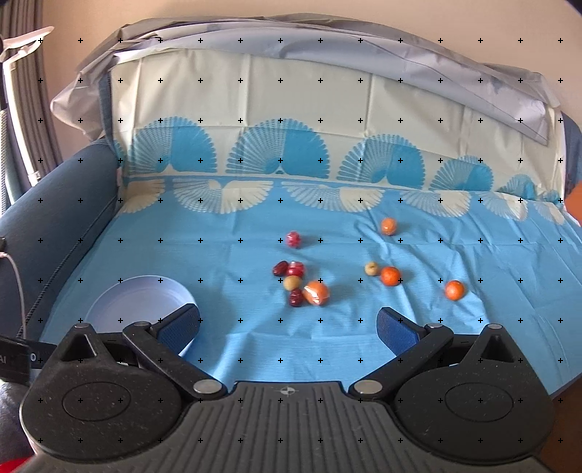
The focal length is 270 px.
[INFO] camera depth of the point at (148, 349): 7.1 centimetres
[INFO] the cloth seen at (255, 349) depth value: 36.2 centimetres
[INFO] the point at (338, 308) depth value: 43.1 centimetres
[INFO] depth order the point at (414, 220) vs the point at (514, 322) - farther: the point at (414, 220)
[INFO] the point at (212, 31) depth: 52.2 centimetres
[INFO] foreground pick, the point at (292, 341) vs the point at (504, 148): the point at (292, 341)
